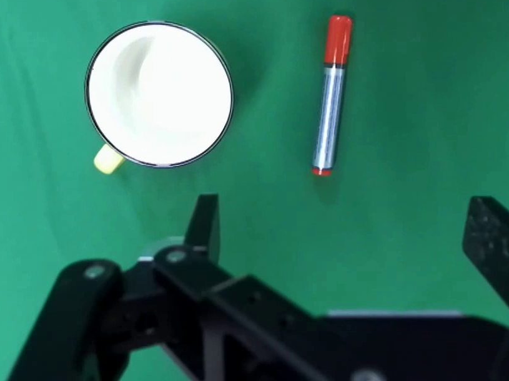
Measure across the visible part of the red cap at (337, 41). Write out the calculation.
Actual size ~ 3.6 cm
Edge pixels: (335, 63), (341, 16)
Size in the image = sqrt((341 - 335)**2 + (63 - 16)**2) = 47 px
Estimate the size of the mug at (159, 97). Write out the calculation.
Actual size ~ 9.5 cm
Edge pixels: (149, 21), (168, 167)
Size in the image = sqrt((168 - 149)**2 + (167 - 21)**2) = 147 px
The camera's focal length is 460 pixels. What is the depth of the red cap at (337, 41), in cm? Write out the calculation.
Depth = focal length * actual size / size in the image = 460 * 3.6 / 47 = 35.2 cm
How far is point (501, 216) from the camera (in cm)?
13.9
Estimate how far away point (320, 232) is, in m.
0.418
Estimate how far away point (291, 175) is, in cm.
40.2
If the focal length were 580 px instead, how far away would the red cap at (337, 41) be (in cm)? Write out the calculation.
Depth = focal length * actual size / size in the image = 580 * 3.6 / 47 = 44.4 cm
